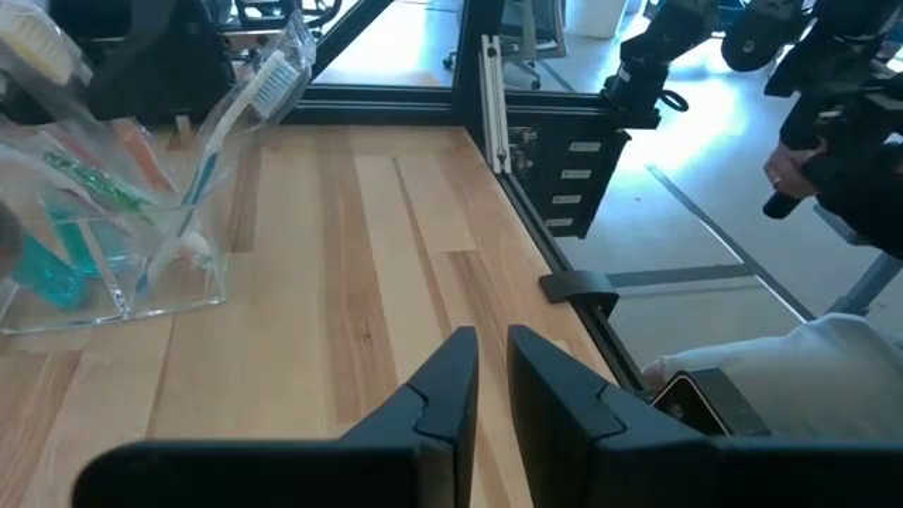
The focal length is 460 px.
end effector to the toothbrush located at (271, 85) axial - 13 cm
fingertip-to-toothbrush located at (271, 85) lateral offset - 10 cm left
